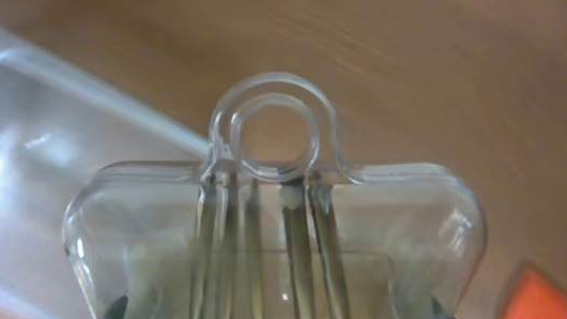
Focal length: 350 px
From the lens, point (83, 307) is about 36.4cm away.
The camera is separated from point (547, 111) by 35.1cm.
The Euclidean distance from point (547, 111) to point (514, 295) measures 19.0cm.
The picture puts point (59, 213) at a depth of 35.1cm.
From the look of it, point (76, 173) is 34.7cm from the camera.
